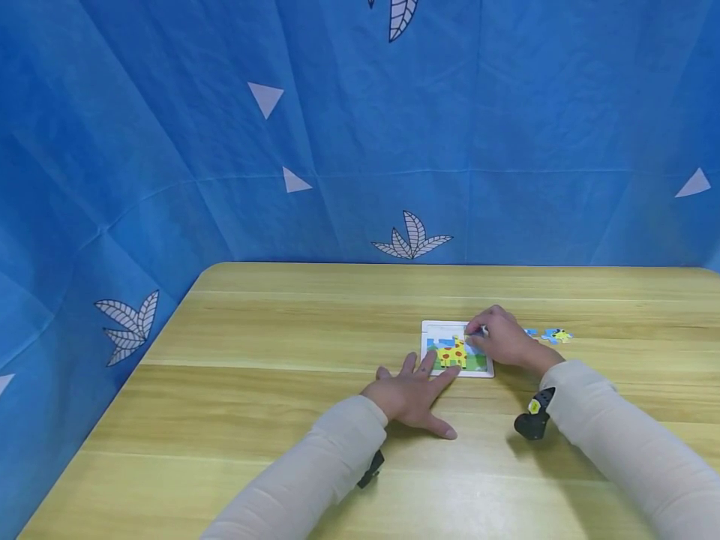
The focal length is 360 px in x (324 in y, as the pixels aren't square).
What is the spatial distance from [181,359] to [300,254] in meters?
0.30

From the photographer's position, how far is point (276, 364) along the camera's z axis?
59.2 centimetres

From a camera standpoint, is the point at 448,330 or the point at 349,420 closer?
the point at 349,420

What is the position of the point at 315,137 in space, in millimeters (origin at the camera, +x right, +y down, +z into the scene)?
(-65, -223, 560)

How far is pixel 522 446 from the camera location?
447 mm

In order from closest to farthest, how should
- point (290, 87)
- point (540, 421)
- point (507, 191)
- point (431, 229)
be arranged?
point (540, 421) → point (290, 87) → point (507, 191) → point (431, 229)

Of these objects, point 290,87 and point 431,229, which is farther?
point 431,229

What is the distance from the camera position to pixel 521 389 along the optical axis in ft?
1.65

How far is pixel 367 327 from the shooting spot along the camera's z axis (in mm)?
619

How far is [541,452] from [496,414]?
7.2cm

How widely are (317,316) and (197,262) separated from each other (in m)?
0.30

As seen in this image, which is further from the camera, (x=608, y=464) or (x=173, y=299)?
(x=173, y=299)

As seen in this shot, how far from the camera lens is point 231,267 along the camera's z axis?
2.603 feet

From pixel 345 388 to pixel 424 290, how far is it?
239 millimetres

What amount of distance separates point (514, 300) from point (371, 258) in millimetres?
287

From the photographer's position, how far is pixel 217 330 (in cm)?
66.5

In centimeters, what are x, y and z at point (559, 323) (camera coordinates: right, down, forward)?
(32.8, 9.9, 56.8)

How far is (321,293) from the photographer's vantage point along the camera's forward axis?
2.276 feet

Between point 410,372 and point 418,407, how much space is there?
0.08m

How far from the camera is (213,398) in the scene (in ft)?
1.84

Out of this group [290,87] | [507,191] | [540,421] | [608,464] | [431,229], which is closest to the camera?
[608,464]

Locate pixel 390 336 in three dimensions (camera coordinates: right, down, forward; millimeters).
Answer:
(51, 122, 597)

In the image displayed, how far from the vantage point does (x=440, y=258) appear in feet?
2.34
